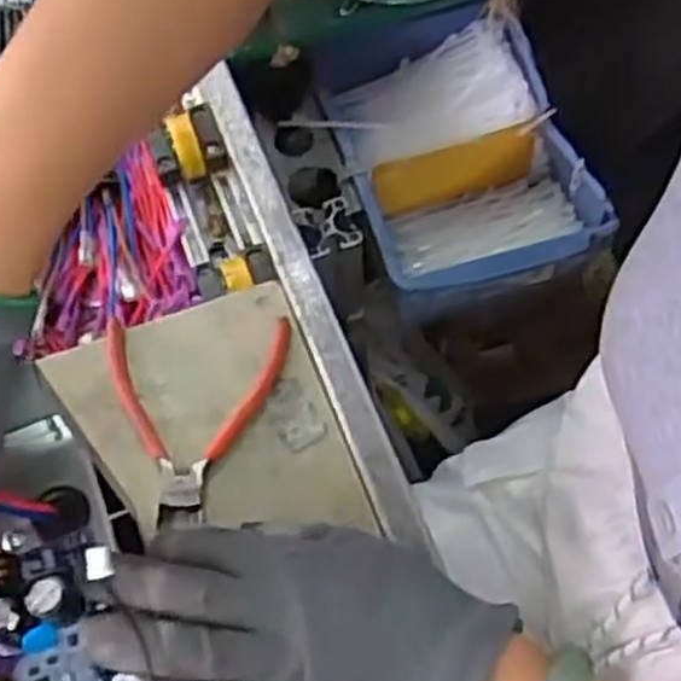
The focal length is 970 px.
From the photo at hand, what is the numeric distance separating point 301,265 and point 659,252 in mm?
323

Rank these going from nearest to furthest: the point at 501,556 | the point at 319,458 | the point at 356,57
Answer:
the point at 319,458, the point at 501,556, the point at 356,57

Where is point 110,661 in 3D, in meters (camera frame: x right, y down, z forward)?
(-0.087, 0.121, 0.364)

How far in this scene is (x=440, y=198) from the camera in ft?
2.493

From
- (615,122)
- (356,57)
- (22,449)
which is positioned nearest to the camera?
(22,449)

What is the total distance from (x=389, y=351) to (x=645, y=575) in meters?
0.530

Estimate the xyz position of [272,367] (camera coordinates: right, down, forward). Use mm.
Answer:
(-41, 16, 586)

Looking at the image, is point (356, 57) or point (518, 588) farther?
point (356, 57)

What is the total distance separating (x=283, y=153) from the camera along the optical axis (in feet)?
2.347

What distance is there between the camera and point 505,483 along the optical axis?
64.7cm

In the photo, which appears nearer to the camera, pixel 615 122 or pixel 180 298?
pixel 180 298

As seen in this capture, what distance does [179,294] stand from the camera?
0.673 metres

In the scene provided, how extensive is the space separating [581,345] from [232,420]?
873 mm

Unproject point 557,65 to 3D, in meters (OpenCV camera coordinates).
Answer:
(0.235, -0.298, 1.055)

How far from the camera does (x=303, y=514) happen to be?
21.76 inches

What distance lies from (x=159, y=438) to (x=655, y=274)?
1.079ft

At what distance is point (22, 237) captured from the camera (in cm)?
34.1

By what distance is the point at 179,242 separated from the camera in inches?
27.26

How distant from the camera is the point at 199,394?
1.928 feet

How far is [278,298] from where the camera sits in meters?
0.620

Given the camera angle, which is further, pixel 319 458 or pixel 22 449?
pixel 319 458

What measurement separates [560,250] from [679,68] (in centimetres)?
50.6

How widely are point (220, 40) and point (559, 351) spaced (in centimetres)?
104.2
